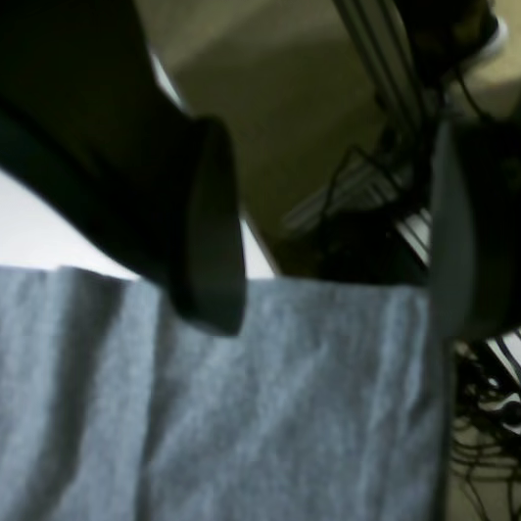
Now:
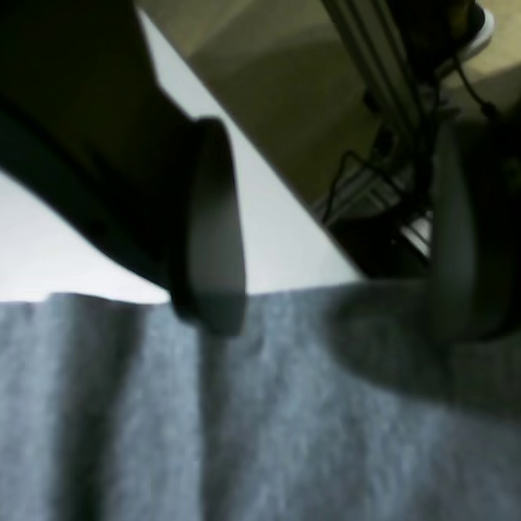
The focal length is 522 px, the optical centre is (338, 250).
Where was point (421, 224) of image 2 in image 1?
[415, 222]
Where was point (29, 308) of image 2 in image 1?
[43, 275]
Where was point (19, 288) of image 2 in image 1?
[31, 255]
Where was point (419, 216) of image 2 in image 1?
[414, 214]
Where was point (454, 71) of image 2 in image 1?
[456, 79]
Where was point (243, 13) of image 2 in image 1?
out of view
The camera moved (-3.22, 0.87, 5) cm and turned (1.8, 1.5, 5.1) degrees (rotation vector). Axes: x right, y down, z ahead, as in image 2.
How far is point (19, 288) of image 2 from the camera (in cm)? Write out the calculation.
Same point in image 1: (31, 255)
Lens distortion: small
With the camera's turn undone = (31, 255) rotated by (-1.8, -1.5, -5.1) degrees = (14, 300)
Shift in y = 300 - 288 = 12 px
Pixels from centre = 300 - 250 = 50 px
Depth = (focal length × move down - pixels from centre × move ahead) / shift = (522 × 0.87 - 50 × 5) / 12 = (454.14 - 250) / 12 = 204.14 / 12 = 17.0 cm
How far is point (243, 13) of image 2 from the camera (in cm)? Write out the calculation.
Same point in image 1: out of view, so can't triangulate
Estimated depth ≈ 116.5 cm
